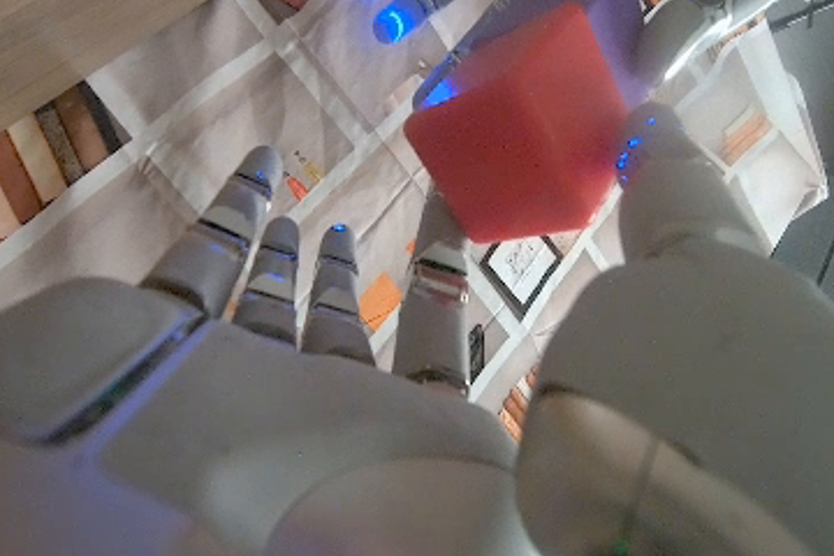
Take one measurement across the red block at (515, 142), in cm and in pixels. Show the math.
Physical span ≈ 5.6 cm
Edge pixels: (434, 182), (620, 92)
Span in the image = √((620 - 434)² + (182 - 92)²) = 207 px
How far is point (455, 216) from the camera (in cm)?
14.5
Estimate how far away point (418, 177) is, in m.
0.617
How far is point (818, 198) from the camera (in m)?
0.983
